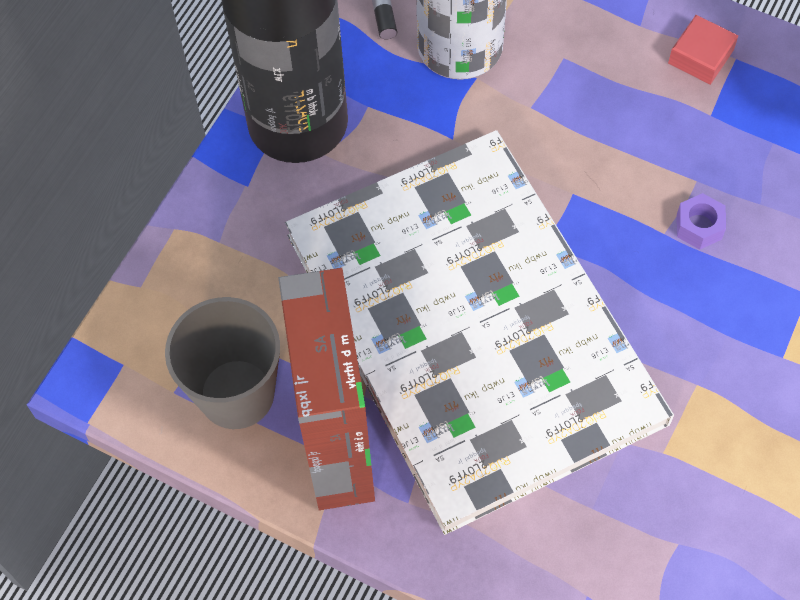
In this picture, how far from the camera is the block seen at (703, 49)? 1.081 metres
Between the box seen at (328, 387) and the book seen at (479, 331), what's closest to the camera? the box
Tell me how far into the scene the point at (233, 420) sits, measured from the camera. 0.953 metres
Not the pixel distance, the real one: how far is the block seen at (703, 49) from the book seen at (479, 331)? 0.288 metres
